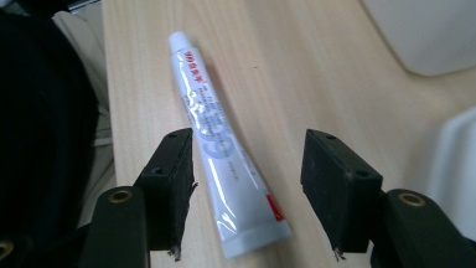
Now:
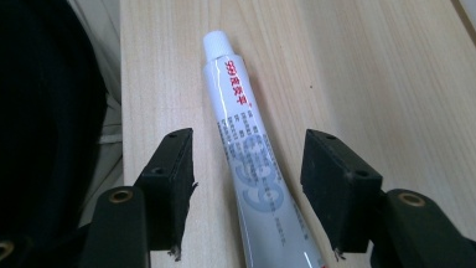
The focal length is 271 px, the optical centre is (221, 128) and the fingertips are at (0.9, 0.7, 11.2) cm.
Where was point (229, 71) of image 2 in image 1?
[189, 59]
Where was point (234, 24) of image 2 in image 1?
[194, 27]
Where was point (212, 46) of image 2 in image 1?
[175, 42]
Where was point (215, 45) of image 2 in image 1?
[177, 41]
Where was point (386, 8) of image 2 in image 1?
[308, 3]
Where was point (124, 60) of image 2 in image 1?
[109, 64]
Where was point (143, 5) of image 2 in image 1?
[121, 20]
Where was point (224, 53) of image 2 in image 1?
[185, 46]
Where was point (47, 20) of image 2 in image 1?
[43, 44]
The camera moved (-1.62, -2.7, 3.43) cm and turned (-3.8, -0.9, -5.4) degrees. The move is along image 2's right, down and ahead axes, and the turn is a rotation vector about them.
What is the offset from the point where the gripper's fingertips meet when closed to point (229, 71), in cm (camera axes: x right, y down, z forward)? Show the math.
Match in image 1: (189, 59)
Lens distortion: small
With the camera's turn undone = (189, 59) rotated by (3.8, 0.9, 5.4) degrees = (200, 37)
Shift in y = 37 - 71 = -34 px
Pixels from centre = 37 - 128 = -91 px
Depth = (focal length · move down - pixels from centre · move ahead) / shift = (271 · (-2.7) - (-91) · 3.43) / (-34) = (-731.7 - (-312.13)) / (-34) = -419.57 / (-34) = 12.3 cm
Right of the camera = (x - centre x) · depth / focal length = (229 - 221) · 12.3 / 271 = 0.4 cm
Down from the camera = (y - centre y) · depth / focal length = (71 - 128) · 12.3 / 271 = -2.6 cm
From the fingertips = (right, down, depth) - fingertips = (0.4, -2.6, 12.3) - (0.9, 0.7, 11.2) = (-0.5, -3.3, 1.1) cm
Would the fingertips close on that exact spot? no
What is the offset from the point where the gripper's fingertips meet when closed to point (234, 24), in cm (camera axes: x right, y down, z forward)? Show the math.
Match in image 1: (194, 27)
Lens distortion: small
With the camera's turn undone = (194, 27) rotated by (3.8, 0.9, 5.4) degrees = (208, 4)
Shift in x = 208 - 234 = -26 px
Pixels from centre = 208 - 221 = -13 px
Depth = (focal length · move right - pixels from centre · move ahead) / shift = (271 · (-1.62) - (-13) · 3.43) / (-26) = (-439.02 - (-44.59)) / (-26) = -394.43 / (-26) = 15.2 cm
Right of the camera = (x - centre x) · depth / focal length = (234 - 221) · 15.2 / 271 = 0.7 cm
Down from the camera = (y - centre y) · depth / focal length = (24 - 128) · 15.2 / 271 = -5.8 cm
From the fingertips = (right, down, depth) - fingertips = (0.7, -5.8, 15.2) - (0.9, 0.7, 11.2) = (-0.2, -6.5, 4.0) cm
Would the fingertips close on that exact spot? no
